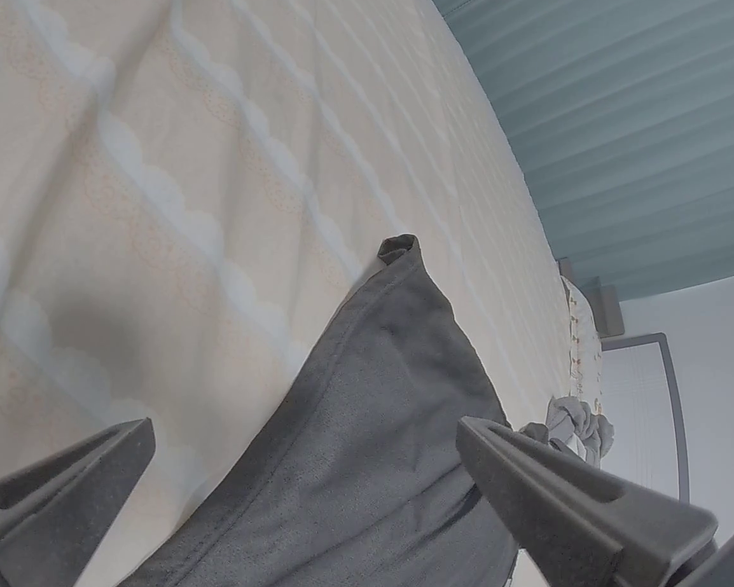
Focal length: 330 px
Q: From where this photo was taken, how far away is the point at column 14, row 325?
A) 0.069 metres
B) 0.292 metres
C) 0.600 metres
D) 0.142 metres
A: A)
Q: Depth to the point at column 392, row 6, please.
A) 1.671 metres
B) 0.451 metres
C) 0.868 metres
D) 0.235 metres
A: B)
Q: Is the point at column 83, row 128 in front of the point at column 342, row 534, as seen from the camera?
A) Yes
B) No
A: A)
Q: At what distance from the camera does the point at column 12, row 291 appear?
A) 0.014 metres
B) 0.024 metres
C) 0.041 metres
D) 0.068 metres
A: D)
Q: Tell me the distance from the viewpoint to the point at column 32, row 218.
A) 0.073 metres
B) 0.017 metres
C) 0.009 metres
D) 0.036 metres
A: A)
